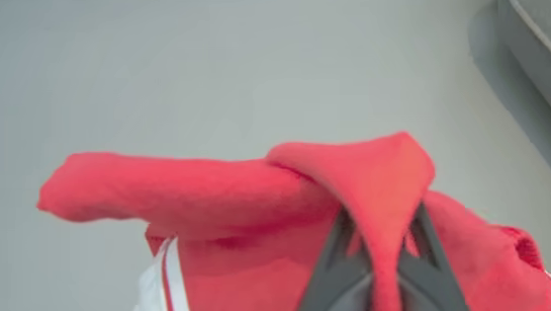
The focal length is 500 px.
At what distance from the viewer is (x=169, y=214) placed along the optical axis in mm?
126

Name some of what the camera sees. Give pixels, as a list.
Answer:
- red clothing (369, 183)

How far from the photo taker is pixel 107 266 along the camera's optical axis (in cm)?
44.6

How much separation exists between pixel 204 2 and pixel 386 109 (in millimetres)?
255

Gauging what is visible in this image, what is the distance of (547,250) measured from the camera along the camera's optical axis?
1.547 ft

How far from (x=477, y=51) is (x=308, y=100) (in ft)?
0.810

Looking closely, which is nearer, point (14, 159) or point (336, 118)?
point (14, 159)

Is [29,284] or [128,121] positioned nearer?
[29,284]

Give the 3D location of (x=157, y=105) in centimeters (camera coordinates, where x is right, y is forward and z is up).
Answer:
(-11.7, 53.5, 5.1)

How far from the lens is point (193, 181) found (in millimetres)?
124

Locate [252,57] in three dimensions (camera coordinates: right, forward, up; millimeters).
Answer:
(-23, 580, 113)

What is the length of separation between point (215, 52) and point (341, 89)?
0.147 metres

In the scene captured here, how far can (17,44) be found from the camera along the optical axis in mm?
564

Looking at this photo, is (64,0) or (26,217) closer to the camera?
(26,217)

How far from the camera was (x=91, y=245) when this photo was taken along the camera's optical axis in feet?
1.493

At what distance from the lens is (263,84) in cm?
56.0

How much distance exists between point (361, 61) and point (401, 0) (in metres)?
0.133

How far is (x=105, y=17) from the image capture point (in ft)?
1.944
